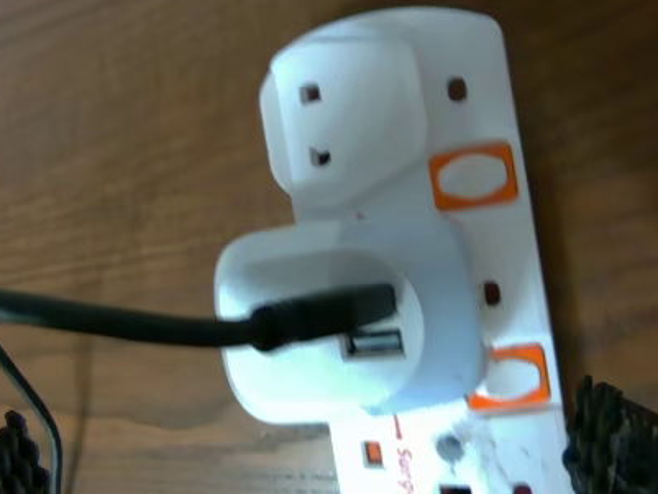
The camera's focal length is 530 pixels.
The power strip: nearer than 10 centimetres to the end effector's fingertips?
a) No
b) Yes
Answer: b) Yes
